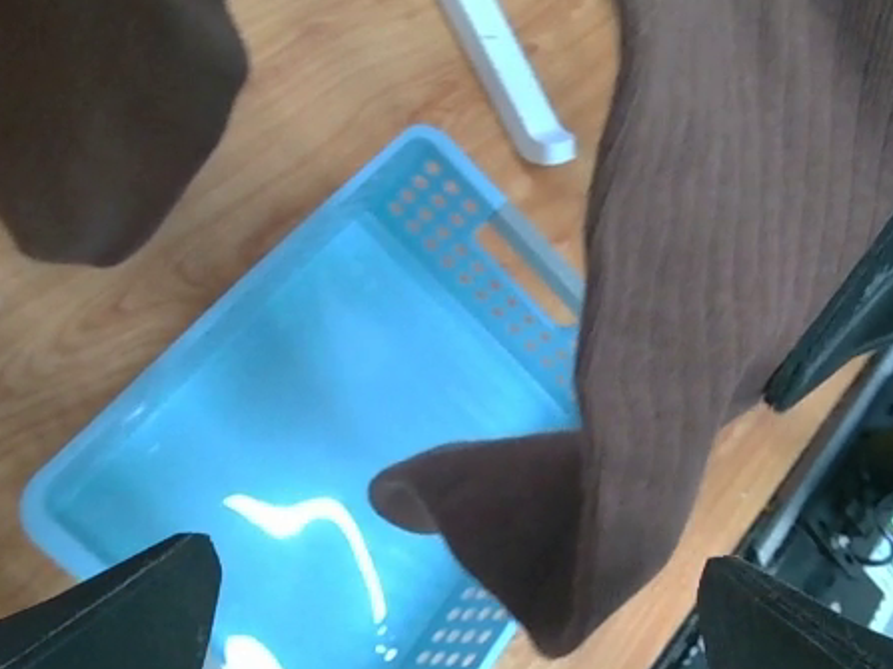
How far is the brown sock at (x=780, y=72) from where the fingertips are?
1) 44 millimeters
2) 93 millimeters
2)
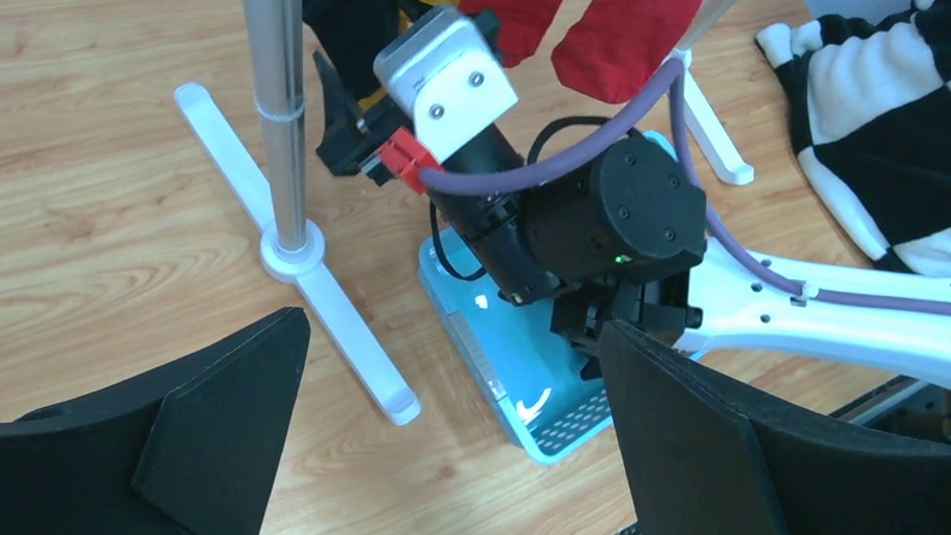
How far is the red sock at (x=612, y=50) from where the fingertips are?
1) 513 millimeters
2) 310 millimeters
2)
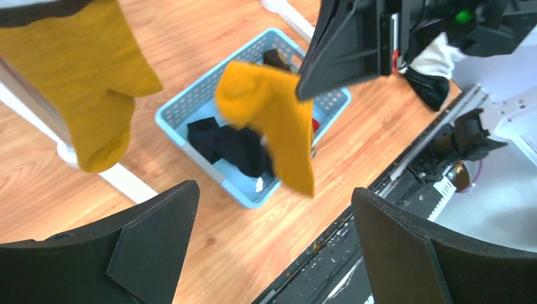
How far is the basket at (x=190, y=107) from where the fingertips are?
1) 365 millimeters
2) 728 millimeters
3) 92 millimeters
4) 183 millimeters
1)
